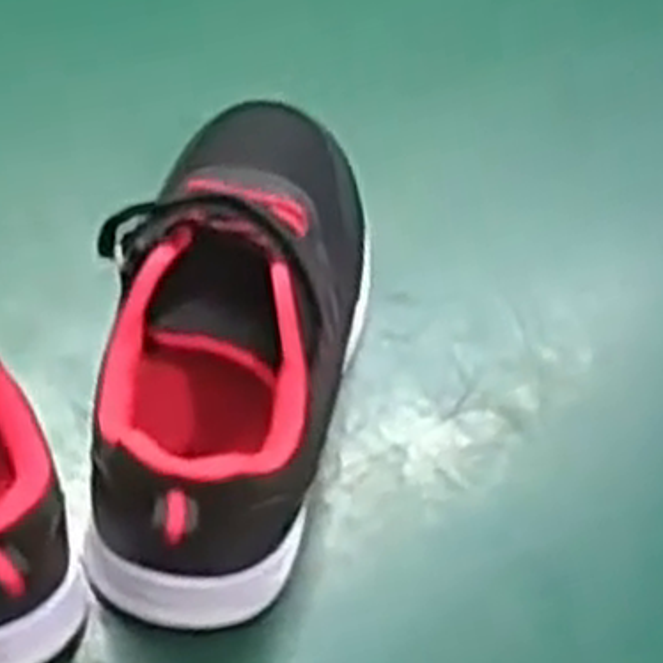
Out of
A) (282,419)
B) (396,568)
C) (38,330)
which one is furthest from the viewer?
(38,330)

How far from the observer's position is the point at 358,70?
1.943 feet

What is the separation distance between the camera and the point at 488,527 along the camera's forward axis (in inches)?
18.81

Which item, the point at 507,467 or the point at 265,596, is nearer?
the point at 265,596

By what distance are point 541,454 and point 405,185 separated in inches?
4.68

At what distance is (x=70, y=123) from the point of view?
561 millimetres

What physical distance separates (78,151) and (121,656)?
0.211 m

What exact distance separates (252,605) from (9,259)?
0.170m

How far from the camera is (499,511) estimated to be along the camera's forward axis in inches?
18.93

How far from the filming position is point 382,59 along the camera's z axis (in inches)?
23.61

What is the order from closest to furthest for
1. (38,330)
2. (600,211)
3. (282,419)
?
(282,419) → (38,330) → (600,211)

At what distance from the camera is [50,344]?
0.512 m

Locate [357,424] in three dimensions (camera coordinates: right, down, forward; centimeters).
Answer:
(0.9, 3.2, 49.2)

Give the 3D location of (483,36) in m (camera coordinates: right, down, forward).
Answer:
(0.063, -0.123, 0.620)

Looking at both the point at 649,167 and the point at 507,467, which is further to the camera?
the point at 649,167

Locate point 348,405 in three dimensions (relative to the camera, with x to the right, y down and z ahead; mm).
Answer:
(6, 26, 497)

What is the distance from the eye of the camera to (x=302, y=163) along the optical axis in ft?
1.640

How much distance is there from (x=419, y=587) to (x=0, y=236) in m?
0.203

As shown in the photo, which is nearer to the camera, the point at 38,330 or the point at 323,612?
the point at 323,612

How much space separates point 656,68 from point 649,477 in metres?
0.205

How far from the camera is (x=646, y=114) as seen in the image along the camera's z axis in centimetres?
60.0

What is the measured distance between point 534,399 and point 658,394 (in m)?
0.049

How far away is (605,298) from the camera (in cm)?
53.3
